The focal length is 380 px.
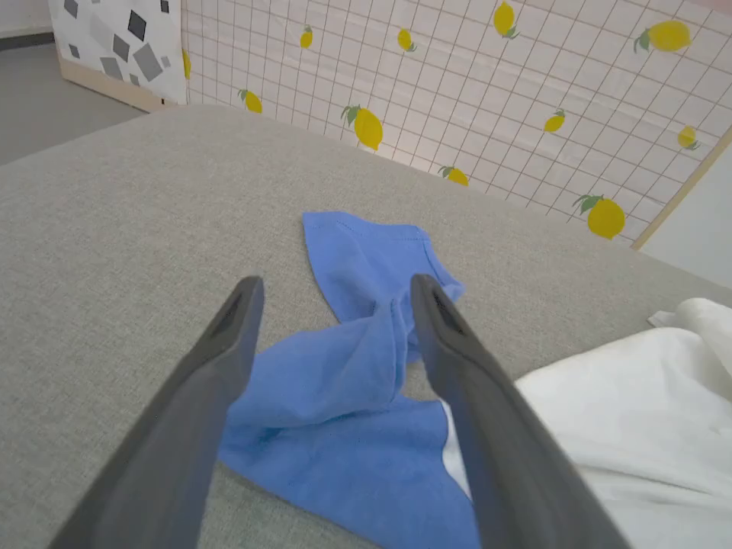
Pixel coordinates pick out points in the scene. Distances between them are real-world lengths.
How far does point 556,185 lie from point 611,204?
123 mm

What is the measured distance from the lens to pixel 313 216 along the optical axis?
0.966ft

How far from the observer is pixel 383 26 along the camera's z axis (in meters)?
0.805

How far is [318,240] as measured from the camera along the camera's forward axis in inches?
10.88

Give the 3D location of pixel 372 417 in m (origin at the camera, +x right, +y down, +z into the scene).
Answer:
(0.003, 0.069, 0.183)

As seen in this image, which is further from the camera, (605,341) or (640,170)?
(640,170)

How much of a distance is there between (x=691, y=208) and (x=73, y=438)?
4.318 ft

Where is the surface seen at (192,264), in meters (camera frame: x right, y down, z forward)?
(-0.117, -0.007, 0.241)

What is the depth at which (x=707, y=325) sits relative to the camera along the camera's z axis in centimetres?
27.9

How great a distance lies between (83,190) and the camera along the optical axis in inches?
10.77

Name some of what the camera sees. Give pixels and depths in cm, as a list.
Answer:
- blue sleeve (361,252): 27.3 cm

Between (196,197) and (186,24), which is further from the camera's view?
(186,24)

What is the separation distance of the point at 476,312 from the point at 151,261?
22.4 cm

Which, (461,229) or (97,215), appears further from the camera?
(461,229)

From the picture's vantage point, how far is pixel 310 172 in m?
0.366

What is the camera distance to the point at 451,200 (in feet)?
1.297

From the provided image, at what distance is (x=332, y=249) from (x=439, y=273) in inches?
3.20

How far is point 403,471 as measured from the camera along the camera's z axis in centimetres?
17.8
